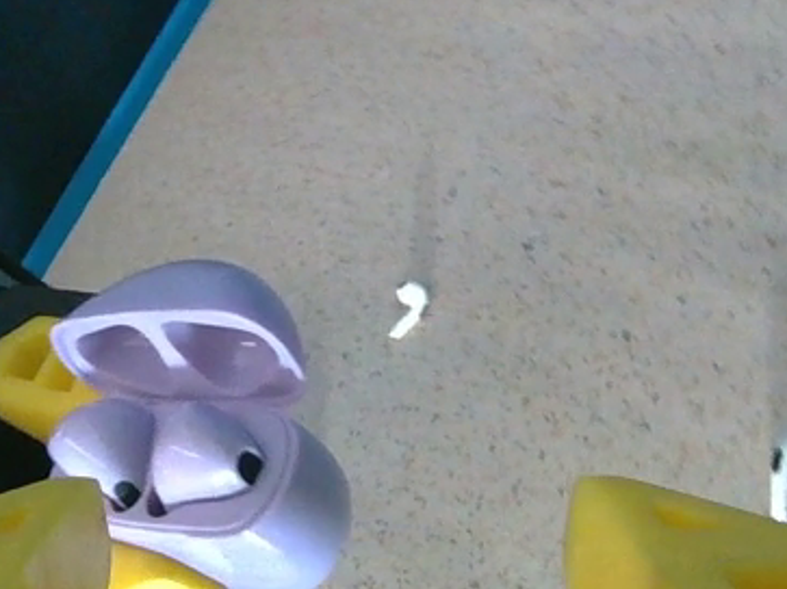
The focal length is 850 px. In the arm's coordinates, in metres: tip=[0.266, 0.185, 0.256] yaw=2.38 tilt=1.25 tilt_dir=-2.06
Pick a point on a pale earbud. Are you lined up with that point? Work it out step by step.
Pale earbud: pixel (204, 460)
Where the gripper would land, going straight down: below the picture
Gap right in the picture ≈ -0.024 m
Gap up in the picture ≈ 0.013 m
Picture right, in the arm's axes = (cos(yaw), sin(yaw)) = (cos(2.38), sin(2.38)) = (-0.724, 0.690)
Picture up, in the arm's axes = (-sin(yaw), cos(yaw)) = (-0.690, -0.724)
Move = gap right × picture right + gap up × picture up = -0.024 × (-0.724, 0.690) + 0.013 × (-0.690, -0.724) = (0.008, -0.026) m
Target = tip + move = (0.266, 0.185) + (0.008, -0.026) = (0.274, 0.159) m
Length of the move = √(0.008² + (-0.026)²) = 0.027 m
Lined up (within 0.02 m)? 0.027 ≥ 0.02, so no
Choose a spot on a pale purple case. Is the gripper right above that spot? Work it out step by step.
Pale purple case: pixel (191, 356)
Where the gripper would land, going straight down: below the picture
Gap right in the picture ≈ -0.029 m
Gap up in the picture ≈ 0.032 m
Picture right, in the arm's axes = (cos(yaw), sin(yaw)) = (cos(2.38), sin(2.38)) = (-0.724, 0.690)
Picture up, in the arm's axes = (-sin(yaw), cos(yaw)) = (-0.690, -0.724)
Move = gap right × picture right + gap up × picture up = -0.029 × (-0.724, 0.690) + 0.032 × (-0.690, -0.724) = (-0.001, -0.043) m
Target = tip + move = (0.266, 0.185) + (-0.001, -0.043) = (0.265, 0.142) m
Length of the move = √((-0.001)² + (-0.043)²) = 0.043 m
Lined up (within 0.02 m)? 0.043 ≥ 0.02, so no
